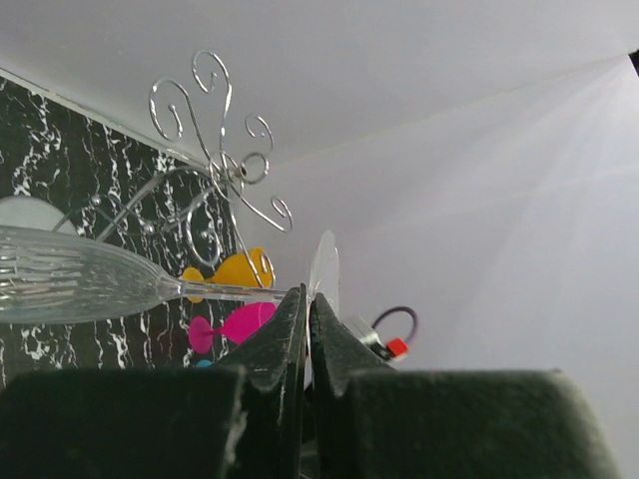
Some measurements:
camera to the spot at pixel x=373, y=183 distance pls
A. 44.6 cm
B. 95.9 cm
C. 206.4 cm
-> B.
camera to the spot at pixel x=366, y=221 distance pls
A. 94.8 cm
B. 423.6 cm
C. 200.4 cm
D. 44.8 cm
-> A.
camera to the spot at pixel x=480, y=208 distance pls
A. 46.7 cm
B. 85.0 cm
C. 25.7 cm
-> B.
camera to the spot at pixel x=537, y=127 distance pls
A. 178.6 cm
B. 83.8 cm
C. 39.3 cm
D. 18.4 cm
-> B.
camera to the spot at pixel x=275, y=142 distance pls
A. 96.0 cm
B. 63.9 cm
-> A.
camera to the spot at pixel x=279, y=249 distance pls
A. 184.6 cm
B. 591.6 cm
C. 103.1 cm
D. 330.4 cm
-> C.
